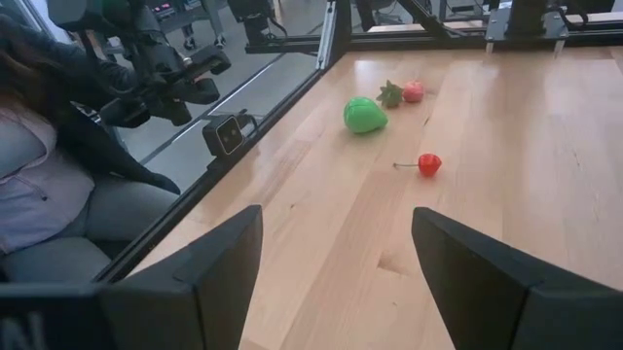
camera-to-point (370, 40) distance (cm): 71.8
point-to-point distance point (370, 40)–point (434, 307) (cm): 63.0
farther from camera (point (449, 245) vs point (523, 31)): point (523, 31)
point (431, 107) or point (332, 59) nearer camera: point (431, 107)
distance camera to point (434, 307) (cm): 23.9
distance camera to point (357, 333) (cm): 23.4
